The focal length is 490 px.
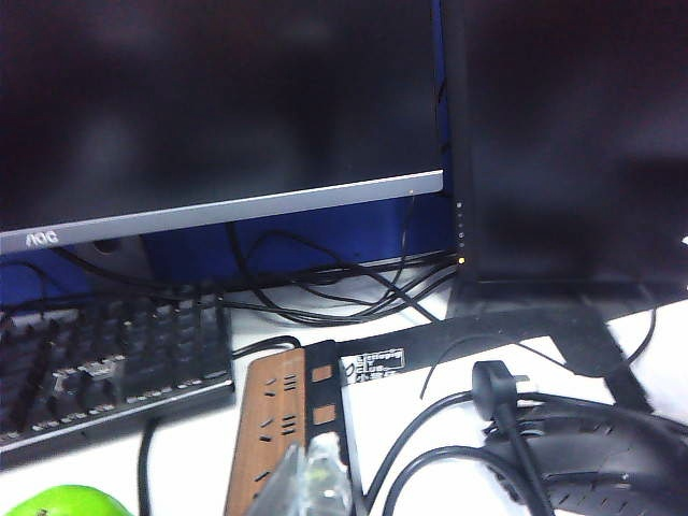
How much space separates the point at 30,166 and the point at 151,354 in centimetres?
16.3

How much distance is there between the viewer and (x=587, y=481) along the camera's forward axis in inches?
10.12

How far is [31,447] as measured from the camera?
34.2cm

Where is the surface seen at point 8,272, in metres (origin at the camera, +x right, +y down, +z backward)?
(-0.368, 0.017, -0.527)

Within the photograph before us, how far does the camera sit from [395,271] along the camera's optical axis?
1.803 feet

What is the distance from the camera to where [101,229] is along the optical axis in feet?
1.23

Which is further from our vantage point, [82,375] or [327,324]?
[327,324]

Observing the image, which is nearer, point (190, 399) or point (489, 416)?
point (489, 416)

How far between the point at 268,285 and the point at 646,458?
37.8 cm

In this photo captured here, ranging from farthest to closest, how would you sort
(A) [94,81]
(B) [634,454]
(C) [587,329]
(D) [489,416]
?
(C) [587,329]
(A) [94,81]
(D) [489,416]
(B) [634,454]

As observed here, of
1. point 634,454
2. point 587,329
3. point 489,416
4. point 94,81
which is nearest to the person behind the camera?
point 634,454

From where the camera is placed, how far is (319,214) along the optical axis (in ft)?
1.83

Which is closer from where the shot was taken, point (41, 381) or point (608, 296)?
point (41, 381)

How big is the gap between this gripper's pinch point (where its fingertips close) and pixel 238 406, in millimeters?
304

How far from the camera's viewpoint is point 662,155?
0.36 meters

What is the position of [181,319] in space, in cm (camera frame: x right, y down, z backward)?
(-14.2, 5.3, -41.2)

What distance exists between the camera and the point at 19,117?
342mm

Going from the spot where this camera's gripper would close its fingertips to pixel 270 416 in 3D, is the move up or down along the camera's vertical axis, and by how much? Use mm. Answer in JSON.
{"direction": "down", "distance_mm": 67}

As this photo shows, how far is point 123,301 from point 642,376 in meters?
0.43

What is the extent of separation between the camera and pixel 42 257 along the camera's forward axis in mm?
524

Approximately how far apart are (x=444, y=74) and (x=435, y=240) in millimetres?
248

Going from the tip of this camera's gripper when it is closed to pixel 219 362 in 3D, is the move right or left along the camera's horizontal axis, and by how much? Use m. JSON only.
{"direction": "left", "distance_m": 0.089}

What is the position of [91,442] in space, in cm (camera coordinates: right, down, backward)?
(-19.0, 13.7, -36.1)

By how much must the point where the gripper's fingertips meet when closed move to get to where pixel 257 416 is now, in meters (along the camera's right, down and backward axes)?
(-0.052, 0.068, -0.226)

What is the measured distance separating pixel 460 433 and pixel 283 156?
0.770 feet

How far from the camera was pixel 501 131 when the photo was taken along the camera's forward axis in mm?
375

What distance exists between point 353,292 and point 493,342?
0.549ft
